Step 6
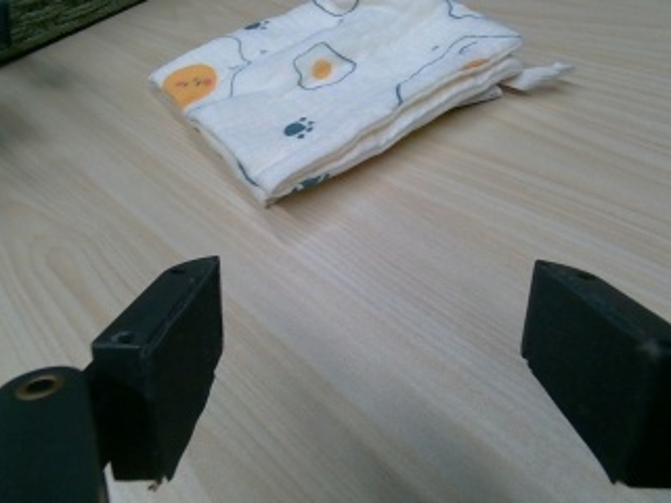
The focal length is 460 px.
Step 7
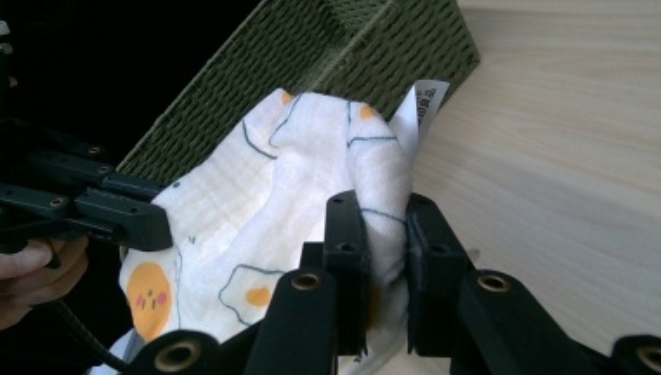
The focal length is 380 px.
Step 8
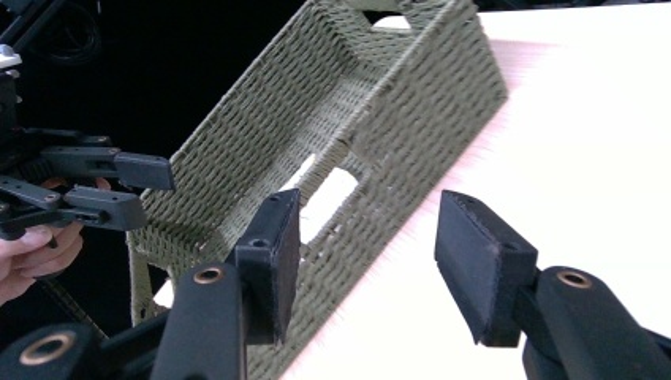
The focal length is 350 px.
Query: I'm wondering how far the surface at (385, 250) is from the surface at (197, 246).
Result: around 302 mm
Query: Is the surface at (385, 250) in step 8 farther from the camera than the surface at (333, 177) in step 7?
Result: yes
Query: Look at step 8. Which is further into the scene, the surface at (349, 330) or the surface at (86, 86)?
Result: the surface at (86, 86)
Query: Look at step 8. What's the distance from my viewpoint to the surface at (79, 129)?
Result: around 889 mm
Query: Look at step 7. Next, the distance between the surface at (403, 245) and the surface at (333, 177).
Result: around 34 mm
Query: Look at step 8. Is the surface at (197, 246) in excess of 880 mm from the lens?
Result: no
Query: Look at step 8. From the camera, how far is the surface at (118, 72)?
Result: around 878 mm
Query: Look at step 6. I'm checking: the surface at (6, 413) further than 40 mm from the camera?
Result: yes
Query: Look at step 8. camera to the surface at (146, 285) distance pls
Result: around 340 mm
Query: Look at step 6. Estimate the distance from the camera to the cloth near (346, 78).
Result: around 228 mm
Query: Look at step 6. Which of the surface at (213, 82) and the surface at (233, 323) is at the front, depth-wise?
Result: the surface at (233, 323)
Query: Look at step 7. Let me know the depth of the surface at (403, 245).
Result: around 89 mm
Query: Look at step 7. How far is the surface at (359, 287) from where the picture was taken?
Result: around 75 mm
